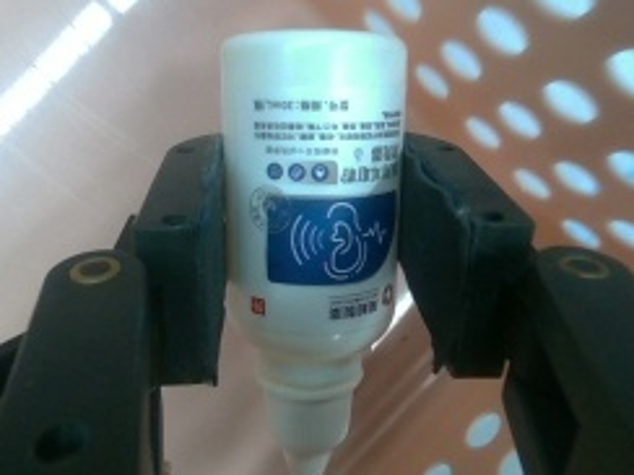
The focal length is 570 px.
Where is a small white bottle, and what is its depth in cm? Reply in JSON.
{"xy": [313, 81], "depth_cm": 8.3}
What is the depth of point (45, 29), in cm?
13.1
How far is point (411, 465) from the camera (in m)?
0.127
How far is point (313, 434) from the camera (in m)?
0.099
